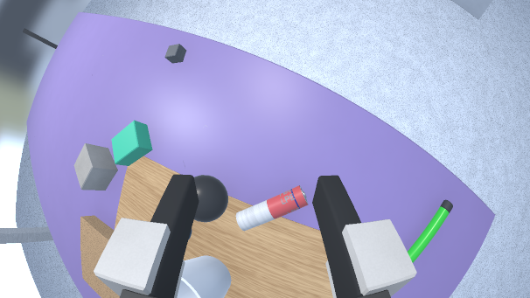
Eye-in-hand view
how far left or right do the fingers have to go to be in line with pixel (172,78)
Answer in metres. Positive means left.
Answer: 0.122
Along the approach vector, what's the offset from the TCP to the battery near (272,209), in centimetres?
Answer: 4.4
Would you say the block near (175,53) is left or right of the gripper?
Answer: left
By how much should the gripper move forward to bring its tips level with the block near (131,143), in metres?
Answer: 0.124
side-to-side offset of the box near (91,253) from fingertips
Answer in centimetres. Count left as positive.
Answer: 27.4
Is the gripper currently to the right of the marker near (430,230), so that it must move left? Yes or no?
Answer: no
